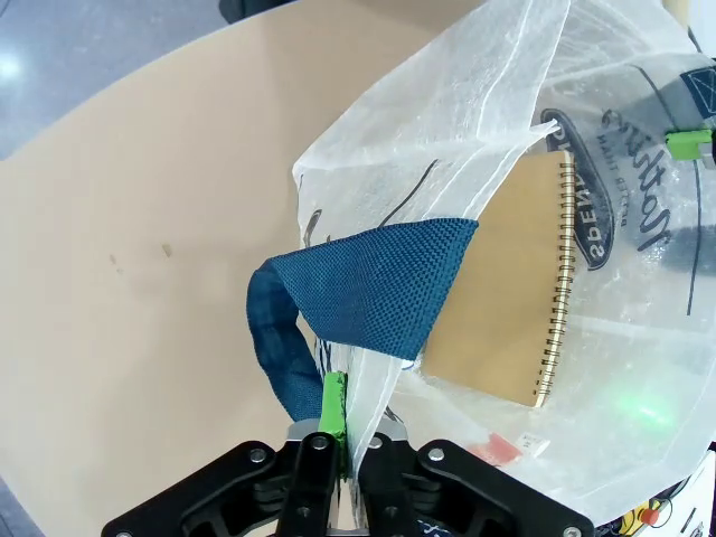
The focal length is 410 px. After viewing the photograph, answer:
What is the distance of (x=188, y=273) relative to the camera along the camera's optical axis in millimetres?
371

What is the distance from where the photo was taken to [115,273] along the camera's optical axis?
0.354m

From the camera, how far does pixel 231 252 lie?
0.379m

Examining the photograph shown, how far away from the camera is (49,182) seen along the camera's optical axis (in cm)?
33.5

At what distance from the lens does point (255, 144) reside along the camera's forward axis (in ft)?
1.245

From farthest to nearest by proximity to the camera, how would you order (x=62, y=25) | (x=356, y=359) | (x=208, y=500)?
(x=62, y=25)
(x=356, y=359)
(x=208, y=500)

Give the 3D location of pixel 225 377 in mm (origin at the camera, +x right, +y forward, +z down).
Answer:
(-122, 377, 98)

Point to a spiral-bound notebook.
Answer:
(503,291)

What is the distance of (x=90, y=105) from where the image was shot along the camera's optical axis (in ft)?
1.136

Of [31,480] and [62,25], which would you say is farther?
[62,25]

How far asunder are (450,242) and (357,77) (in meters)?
0.364

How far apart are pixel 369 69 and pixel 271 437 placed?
0.402m

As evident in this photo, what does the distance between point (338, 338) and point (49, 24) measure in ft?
5.346

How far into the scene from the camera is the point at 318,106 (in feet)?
1.287

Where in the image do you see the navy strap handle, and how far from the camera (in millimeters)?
(369, 285), 116 millimeters

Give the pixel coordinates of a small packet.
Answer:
(498, 449)

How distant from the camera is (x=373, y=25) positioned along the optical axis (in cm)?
39.8

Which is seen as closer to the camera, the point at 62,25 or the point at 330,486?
the point at 330,486

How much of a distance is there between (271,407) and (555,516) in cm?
34.9

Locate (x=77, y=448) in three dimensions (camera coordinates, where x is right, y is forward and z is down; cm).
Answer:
(-28.7, 33.4, 18.0)
